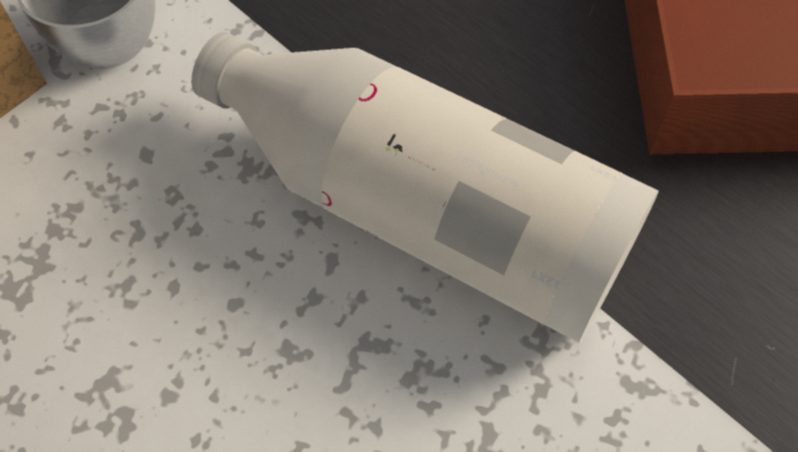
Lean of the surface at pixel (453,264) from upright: 6°
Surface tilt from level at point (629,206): 13°
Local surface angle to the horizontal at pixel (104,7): 0°
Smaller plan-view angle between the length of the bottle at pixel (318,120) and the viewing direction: 58°
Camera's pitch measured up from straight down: 27°
